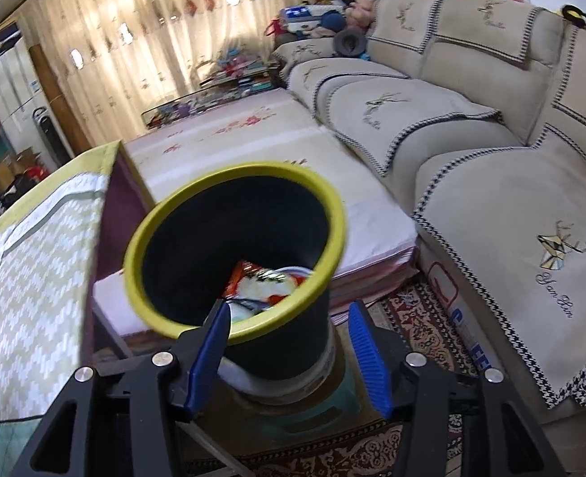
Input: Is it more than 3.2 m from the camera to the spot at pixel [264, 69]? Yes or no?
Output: no
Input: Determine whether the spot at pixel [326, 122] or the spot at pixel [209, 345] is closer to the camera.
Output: the spot at pixel [209, 345]
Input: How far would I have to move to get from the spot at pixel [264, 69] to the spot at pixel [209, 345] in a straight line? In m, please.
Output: 2.607 m
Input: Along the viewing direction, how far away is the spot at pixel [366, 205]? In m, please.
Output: 0.966 m
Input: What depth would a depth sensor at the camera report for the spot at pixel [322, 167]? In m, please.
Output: 1.193 m
